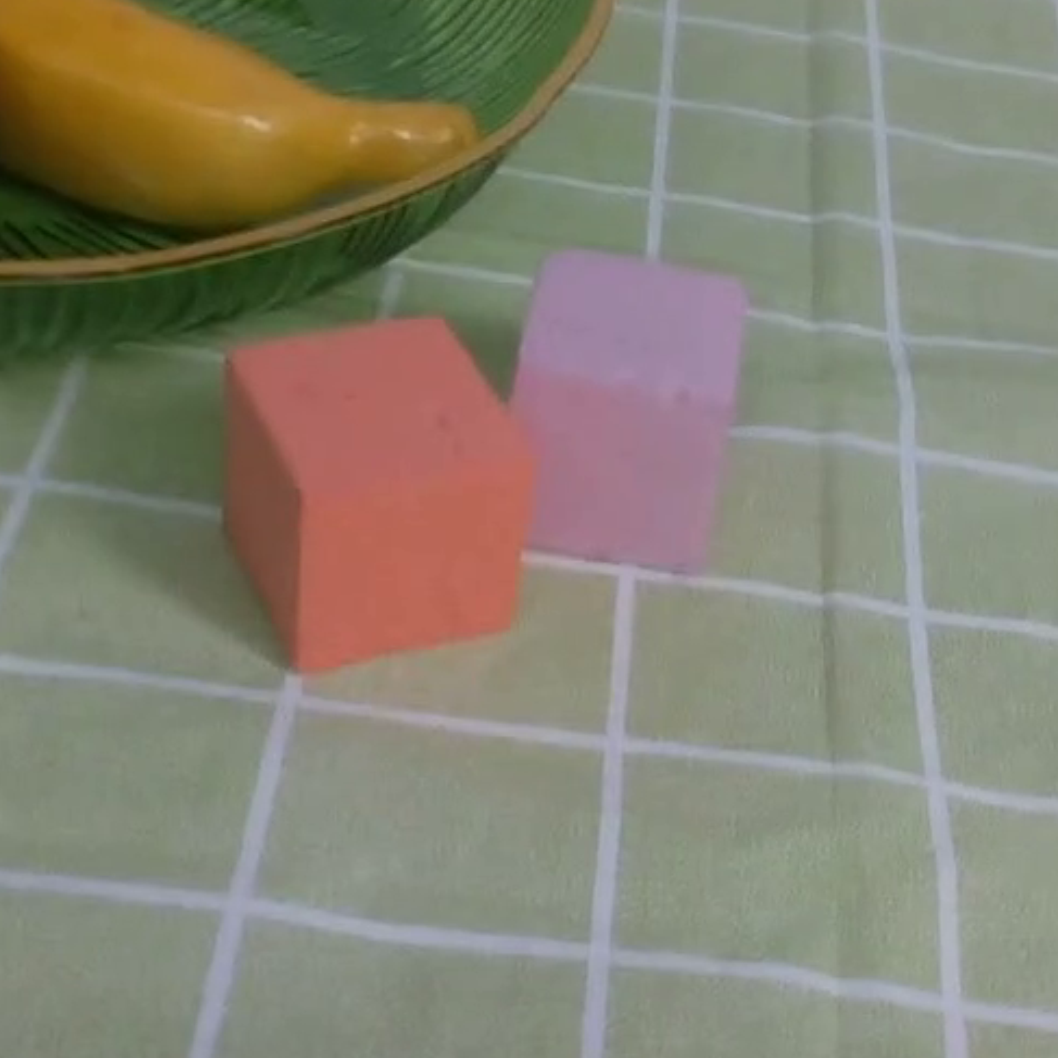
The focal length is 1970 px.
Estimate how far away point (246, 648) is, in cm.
29.7
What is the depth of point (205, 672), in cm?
29.2
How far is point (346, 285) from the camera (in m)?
0.369
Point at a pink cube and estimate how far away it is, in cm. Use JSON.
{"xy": [631, 335], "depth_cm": 30.8}
